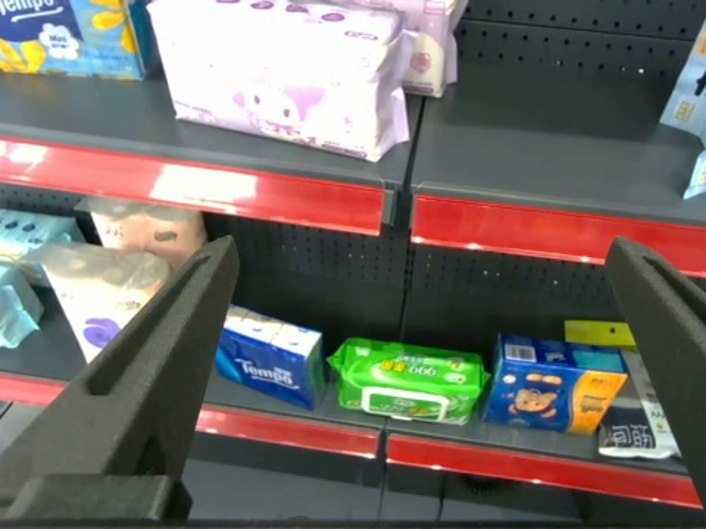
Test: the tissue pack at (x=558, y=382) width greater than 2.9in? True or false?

True.

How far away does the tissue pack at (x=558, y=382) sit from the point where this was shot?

About 608mm from the camera.

